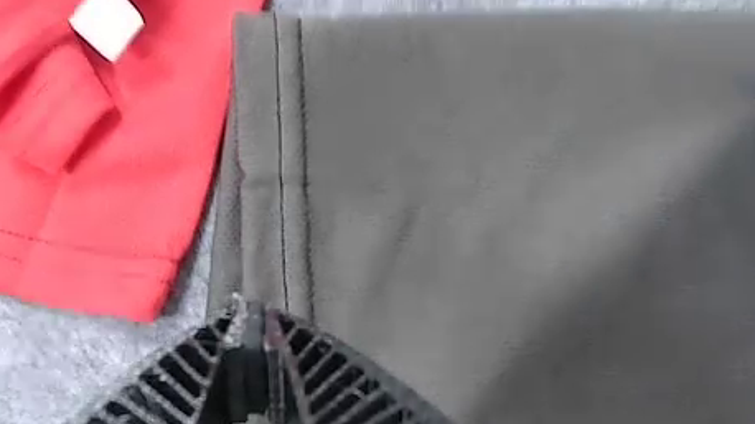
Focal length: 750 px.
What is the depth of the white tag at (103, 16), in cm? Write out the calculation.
True span ≈ 1.7 cm
Opposite edges: (82, 0), (131, 39)
Span in pixels = √((131 − 82)² + (39 − 0)²) = 63 px
Distance = focal length × true span / span in pixels = 750 × 1.7 / 63 = 20.2 cm
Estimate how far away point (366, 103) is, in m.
0.211
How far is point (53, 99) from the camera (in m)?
0.208
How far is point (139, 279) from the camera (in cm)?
20.3
